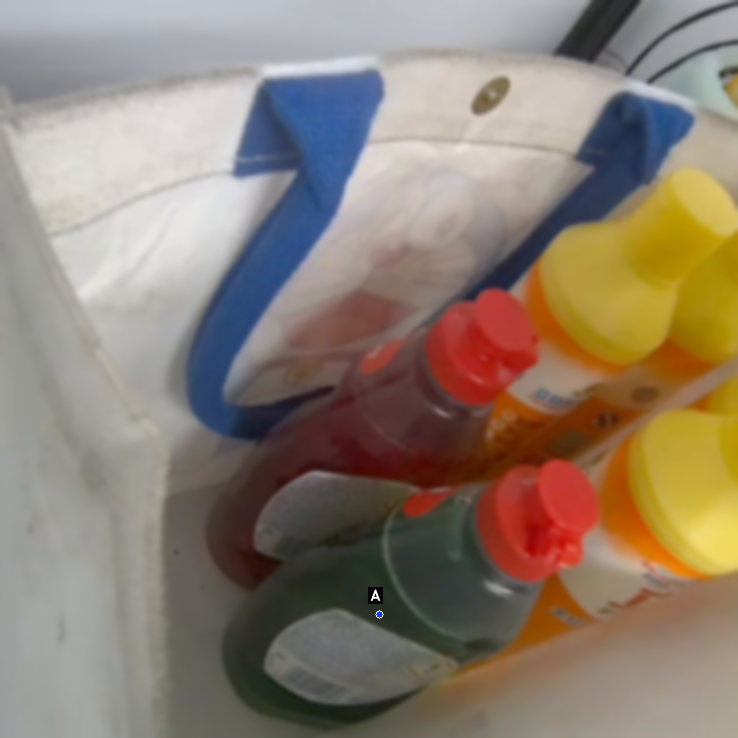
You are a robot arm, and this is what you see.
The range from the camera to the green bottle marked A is 24.0 cm.
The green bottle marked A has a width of 5.8 cm.
